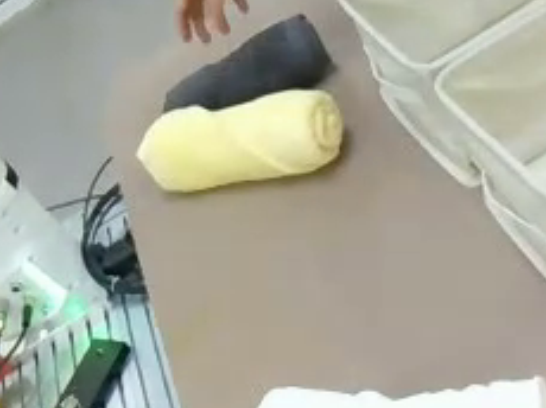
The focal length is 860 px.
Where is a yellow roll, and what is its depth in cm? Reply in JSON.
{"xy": [283, 134], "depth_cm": 87.0}
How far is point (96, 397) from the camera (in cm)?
102.0
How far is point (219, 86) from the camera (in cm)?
99.3
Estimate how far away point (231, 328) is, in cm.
80.7
